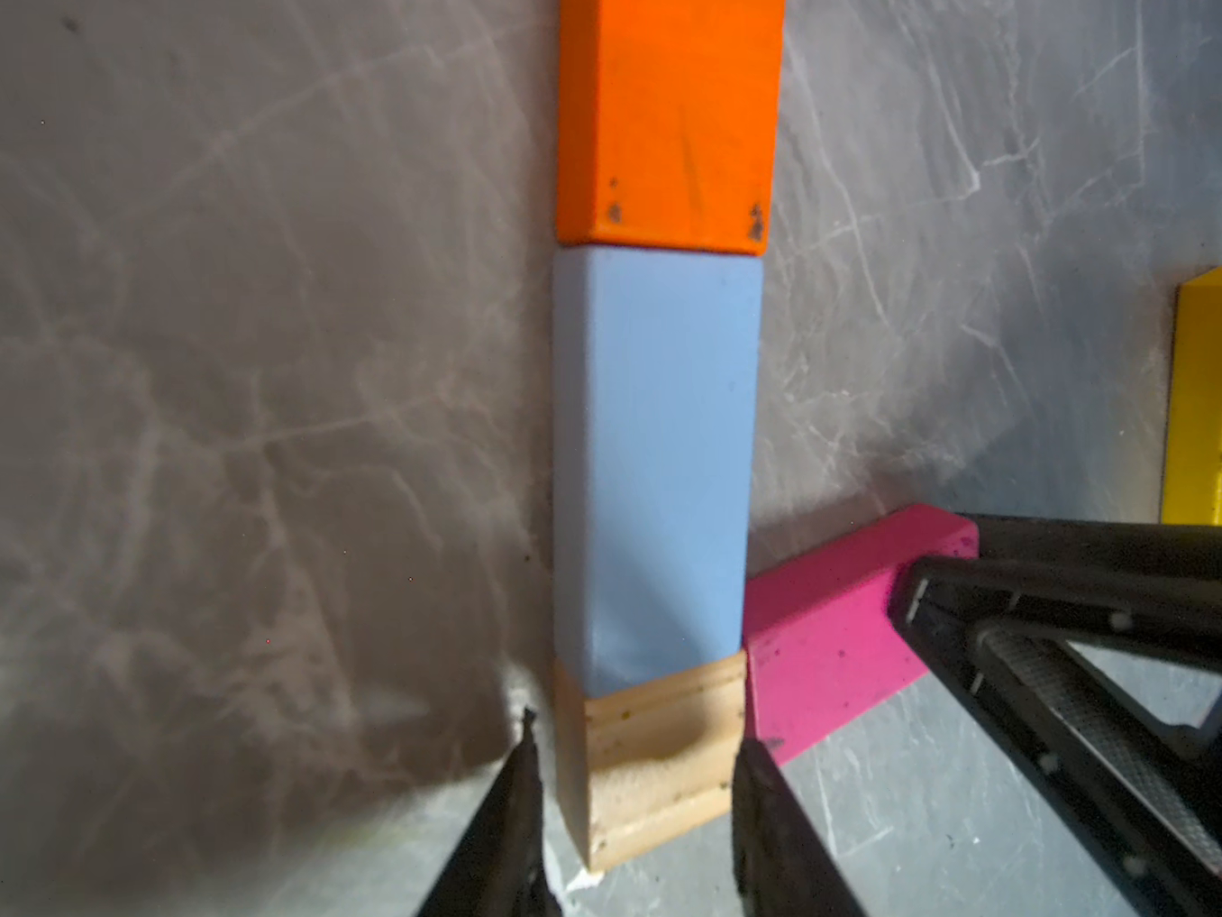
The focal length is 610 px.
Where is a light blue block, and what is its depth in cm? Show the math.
Location: (652, 314)
Endpoints: (652, 679), (658, 250)
Apparent size = sqrt((658 - 652)**2 + (679 - 250)**2) = 429 px
Real size ~ 6.0 cm
Depth = focal length * real size / apparent size = 610 * 6.0 / 429 = 8.5 cm
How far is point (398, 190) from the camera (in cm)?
7.8
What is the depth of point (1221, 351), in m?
0.174
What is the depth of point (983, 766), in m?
0.177
